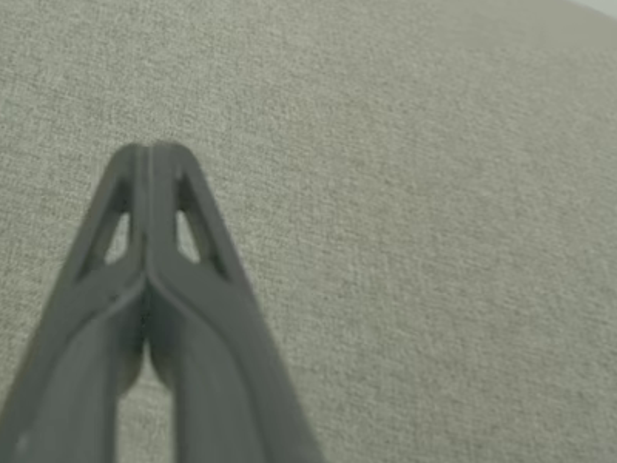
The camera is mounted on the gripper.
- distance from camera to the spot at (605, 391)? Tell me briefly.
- Relative to the camera, the spot at (605, 391) sits at a depth of 10.5 inches.
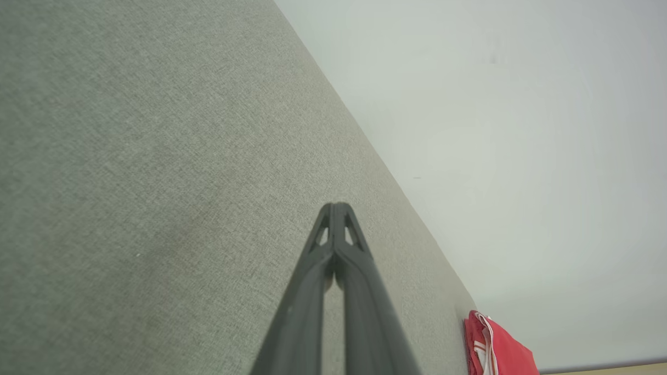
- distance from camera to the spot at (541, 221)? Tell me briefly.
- Relative to the camera, the spot at (541, 221) sits at a depth of 26.8 inches.
